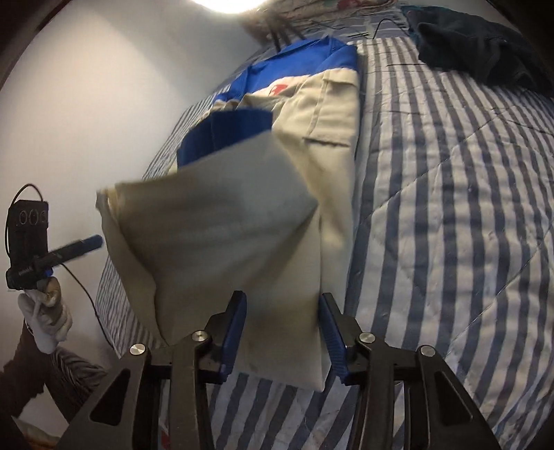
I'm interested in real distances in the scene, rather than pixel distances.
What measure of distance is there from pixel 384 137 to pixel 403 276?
13.9cm

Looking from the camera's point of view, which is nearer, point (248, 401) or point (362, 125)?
point (248, 401)

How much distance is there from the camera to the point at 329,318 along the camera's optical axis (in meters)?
0.094

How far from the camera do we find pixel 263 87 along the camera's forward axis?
1.180ft

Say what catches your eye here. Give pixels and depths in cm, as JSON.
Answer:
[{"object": "blue-and-white striped quilted bedspread", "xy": [450, 208], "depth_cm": 12.5}]

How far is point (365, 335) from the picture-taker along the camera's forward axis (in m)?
0.073

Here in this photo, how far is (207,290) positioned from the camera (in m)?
0.124

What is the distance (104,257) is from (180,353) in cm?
65.7

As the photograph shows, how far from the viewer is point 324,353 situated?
0.111 meters

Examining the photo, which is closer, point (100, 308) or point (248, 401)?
point (248, 401)

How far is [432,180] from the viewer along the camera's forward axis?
0.139 metres

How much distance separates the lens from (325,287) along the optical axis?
12.9cm

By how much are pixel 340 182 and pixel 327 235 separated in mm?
46

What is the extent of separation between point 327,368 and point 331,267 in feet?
0.218

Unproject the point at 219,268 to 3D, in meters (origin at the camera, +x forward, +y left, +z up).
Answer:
(0.123, 0.033, -0.018)

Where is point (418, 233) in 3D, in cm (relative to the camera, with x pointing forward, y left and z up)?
(13.4, -10.7, 0.3)

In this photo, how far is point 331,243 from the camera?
143mm

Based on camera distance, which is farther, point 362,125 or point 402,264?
point 362,125
